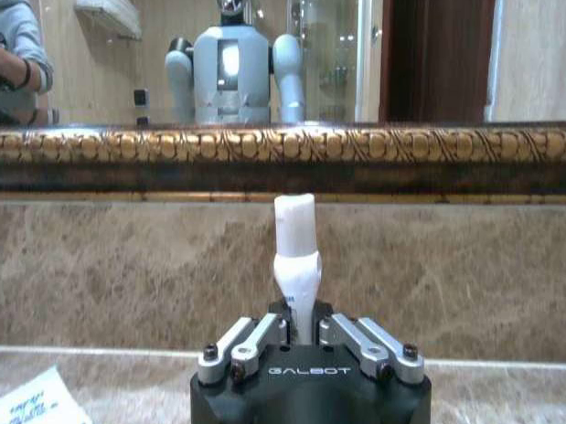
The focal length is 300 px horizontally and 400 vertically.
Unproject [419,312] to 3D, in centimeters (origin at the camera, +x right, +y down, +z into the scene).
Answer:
(13.3, 7.4, 29.2)

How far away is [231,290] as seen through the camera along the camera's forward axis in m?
0.30

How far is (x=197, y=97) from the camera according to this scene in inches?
41.76

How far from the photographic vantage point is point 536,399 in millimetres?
254

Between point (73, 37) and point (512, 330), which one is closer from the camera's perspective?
point (512, 330)

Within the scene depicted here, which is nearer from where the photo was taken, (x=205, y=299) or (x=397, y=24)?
(x=205, y=299)

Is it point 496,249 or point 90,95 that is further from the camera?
point 90,95

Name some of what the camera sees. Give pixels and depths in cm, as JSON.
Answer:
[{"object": "bottle", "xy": [293, 238], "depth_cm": 20.1}]

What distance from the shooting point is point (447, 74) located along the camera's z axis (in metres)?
1.02

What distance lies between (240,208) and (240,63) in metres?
0.82

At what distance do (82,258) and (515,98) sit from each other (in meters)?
0.67

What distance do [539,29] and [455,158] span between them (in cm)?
36.2

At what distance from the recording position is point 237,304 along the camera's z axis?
1.006ft

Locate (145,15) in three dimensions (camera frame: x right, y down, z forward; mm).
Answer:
(-1105, -1180, 2396)

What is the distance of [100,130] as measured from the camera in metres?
0.29

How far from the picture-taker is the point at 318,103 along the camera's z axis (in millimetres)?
2220

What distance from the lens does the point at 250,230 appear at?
297mm

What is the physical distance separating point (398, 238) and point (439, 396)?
10.9 cm
